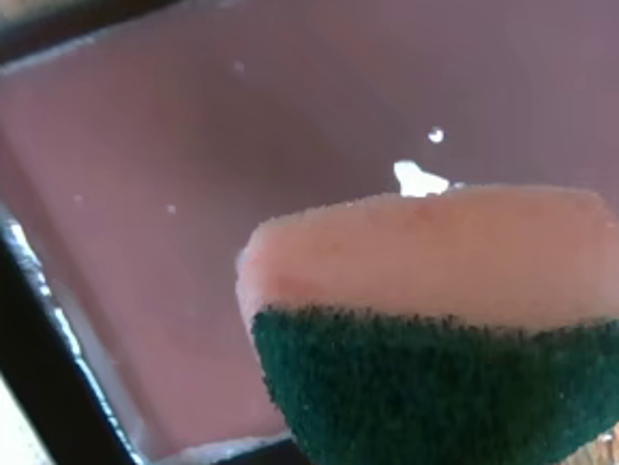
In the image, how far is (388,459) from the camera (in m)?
0.067

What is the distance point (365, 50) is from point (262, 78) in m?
0.038

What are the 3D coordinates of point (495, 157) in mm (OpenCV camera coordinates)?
(71, -29, 259)

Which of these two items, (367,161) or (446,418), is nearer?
(446,418)

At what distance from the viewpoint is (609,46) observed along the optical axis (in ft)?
0.803

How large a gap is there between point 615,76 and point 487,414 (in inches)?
8.65

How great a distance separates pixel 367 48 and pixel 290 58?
27mm

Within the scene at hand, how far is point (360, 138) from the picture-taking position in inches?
10.20

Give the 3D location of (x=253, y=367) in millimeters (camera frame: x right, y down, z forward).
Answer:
(-22, 55, 287)

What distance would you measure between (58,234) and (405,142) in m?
0.132

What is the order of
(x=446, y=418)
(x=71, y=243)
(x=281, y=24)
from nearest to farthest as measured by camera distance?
(x=446, y=418), (x=281, y=24), (x=71, y=243)

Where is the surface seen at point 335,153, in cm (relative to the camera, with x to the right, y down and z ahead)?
(1.0, -2.9, 26.1)

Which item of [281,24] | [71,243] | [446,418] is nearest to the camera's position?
[446,418]

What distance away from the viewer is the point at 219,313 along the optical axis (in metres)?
0.280

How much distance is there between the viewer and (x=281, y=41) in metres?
0.251

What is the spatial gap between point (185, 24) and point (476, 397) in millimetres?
212

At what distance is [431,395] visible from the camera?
0.066 meters

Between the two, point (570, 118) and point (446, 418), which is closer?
point (446, 418)

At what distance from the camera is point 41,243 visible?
274 millimetres

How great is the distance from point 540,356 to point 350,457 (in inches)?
0.85

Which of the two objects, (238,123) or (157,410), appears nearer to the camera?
(238,123)

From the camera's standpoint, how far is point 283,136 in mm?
260

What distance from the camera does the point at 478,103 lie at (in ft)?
0.832
